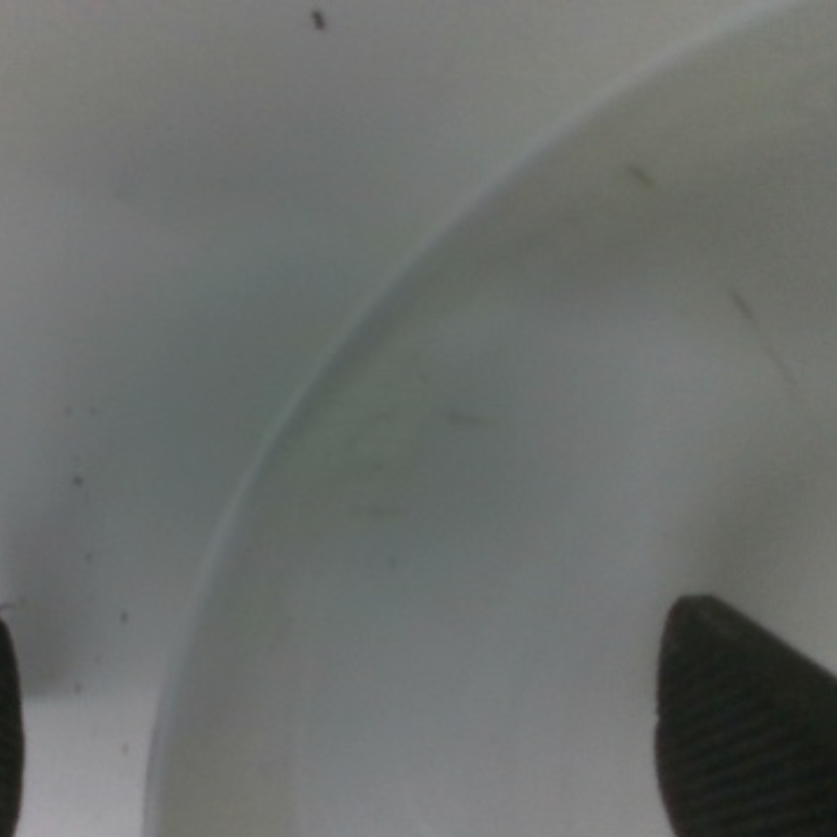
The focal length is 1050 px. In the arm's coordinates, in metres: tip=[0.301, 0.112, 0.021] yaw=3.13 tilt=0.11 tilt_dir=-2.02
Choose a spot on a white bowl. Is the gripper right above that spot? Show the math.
White bowl: at (687, 387)
Going straight down, the gripper lands at: (338, 631)
Error right in the image ≈ 0.042 m
Error up in the image ≈ 0.029 m
Image right, in the arm's axes = (cos(yaw), sin(yaw)) = (cos(3.13), sin(3.13)) = (-1.000, 0.012)
Image up, in the arm's axes = (-sin(yaw), cos(yaw)) = (-0.012, -1.000)
Move = error right × image right + error up × image up = 0.042 × (-1.000, 0.012) + 0.029 × (-0.012, -1.000) = (-0.042, -0.028) m
Target = tip + move = (0.301, 0.112) + (-0.042, -0.028) = (0.259, 0.084) m
Length of the move = √((-0.042)² + (-0.028)²) = 0.050 m
Lined up (within 0.02 m)? 0.050 ≥ 0.02, so no
